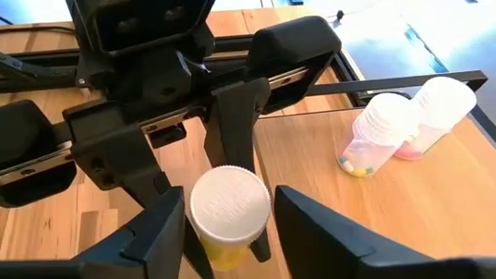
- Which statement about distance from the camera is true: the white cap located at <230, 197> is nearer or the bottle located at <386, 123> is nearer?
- The white cap is nearer.
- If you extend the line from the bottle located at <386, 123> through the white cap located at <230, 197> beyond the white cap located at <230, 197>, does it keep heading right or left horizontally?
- Left.
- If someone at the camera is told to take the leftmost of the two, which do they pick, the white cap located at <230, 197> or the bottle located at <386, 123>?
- The white cap.
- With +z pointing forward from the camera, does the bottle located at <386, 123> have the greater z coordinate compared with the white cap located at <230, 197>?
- Yes.
